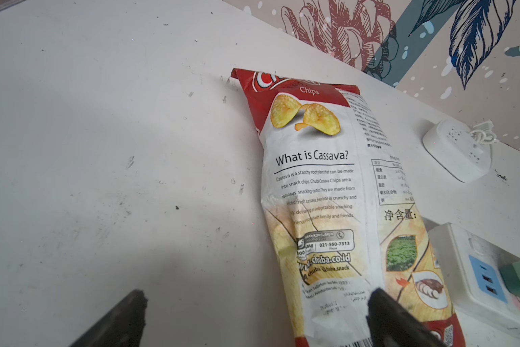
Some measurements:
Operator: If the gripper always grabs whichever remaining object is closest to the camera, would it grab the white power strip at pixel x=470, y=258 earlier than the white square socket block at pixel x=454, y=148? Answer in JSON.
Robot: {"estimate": "yes"}
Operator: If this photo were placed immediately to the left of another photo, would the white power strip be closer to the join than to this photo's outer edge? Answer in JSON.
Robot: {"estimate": "yes"}
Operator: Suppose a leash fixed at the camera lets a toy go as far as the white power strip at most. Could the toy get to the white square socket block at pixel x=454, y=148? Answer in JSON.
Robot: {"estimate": "no"}
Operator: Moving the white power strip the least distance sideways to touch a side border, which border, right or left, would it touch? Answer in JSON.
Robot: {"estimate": "right"}
